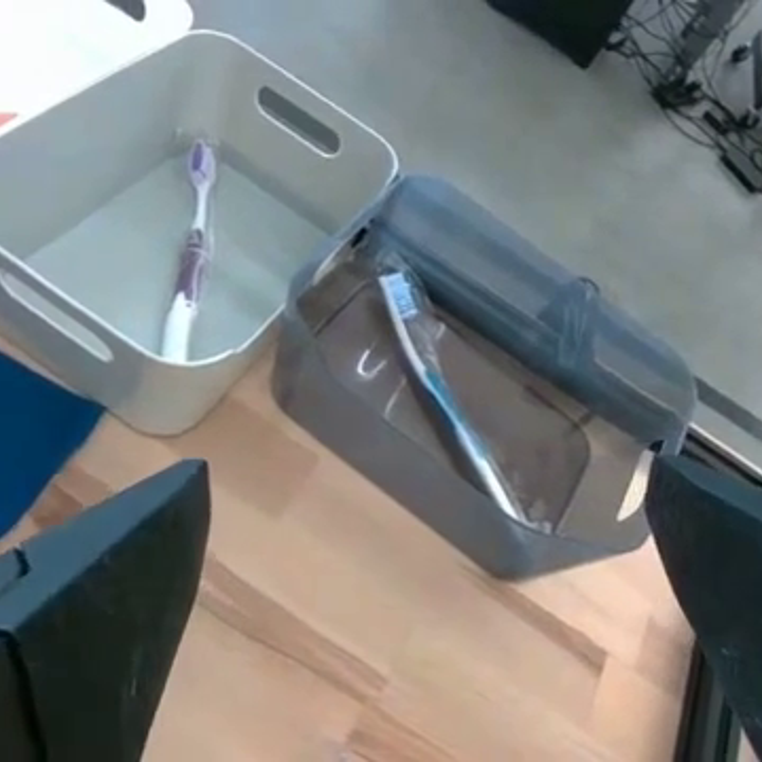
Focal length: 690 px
Would the test x < width / 2 evaluate to true for the white bin at pixel (68, 197)?
A. no
B. yes
B.

Which way should the camera pan to push the white bin at pixel (68, 197) out of the frame as quickly as possible: left or right?
A. left
B. right
B.

